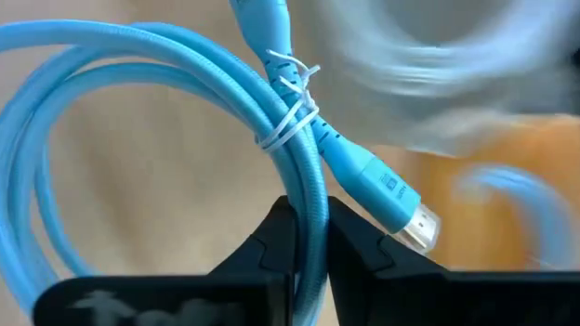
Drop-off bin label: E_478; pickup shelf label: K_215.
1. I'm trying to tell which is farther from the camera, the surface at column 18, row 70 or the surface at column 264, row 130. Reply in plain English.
The surface at column 18, row 70 is the farther one.
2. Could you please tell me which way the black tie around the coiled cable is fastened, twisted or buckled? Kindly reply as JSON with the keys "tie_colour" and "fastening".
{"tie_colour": "white, not black", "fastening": "twisted"}
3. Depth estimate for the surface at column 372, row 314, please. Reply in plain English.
Looks like 6.6 cm.
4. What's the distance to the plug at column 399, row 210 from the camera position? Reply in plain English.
Close to 9.0 cm.
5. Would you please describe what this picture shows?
A close-up of a coiled light blue cable between dark gripper fingers, with blurry pale and orange items in the background.
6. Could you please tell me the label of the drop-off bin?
The label is E_478.
